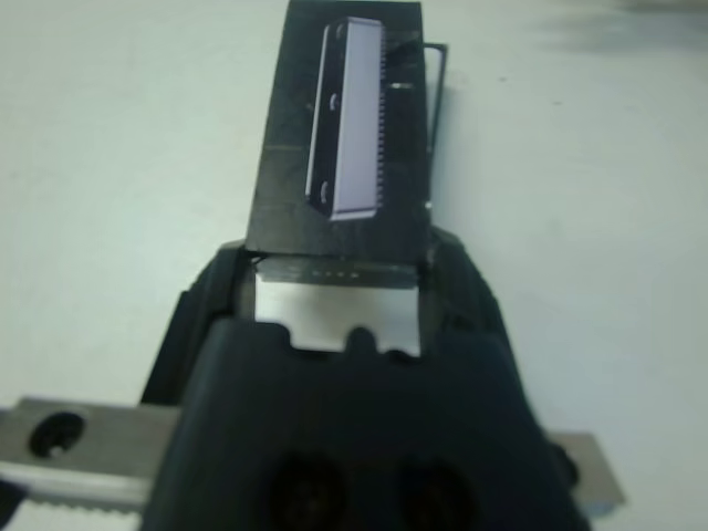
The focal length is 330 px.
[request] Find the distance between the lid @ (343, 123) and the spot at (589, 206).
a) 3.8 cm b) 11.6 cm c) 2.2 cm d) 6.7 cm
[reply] b) 11.6 cm
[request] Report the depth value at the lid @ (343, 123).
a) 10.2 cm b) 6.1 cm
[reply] a) 10.2 cm
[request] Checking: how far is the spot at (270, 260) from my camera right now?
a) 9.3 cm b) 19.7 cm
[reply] a) 9.3 cm
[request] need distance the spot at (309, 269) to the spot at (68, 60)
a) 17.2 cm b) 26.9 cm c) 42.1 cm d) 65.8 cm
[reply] b) 26.9 cm
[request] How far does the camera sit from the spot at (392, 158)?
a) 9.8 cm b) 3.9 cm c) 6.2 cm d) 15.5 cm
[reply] a) 9.8 cm
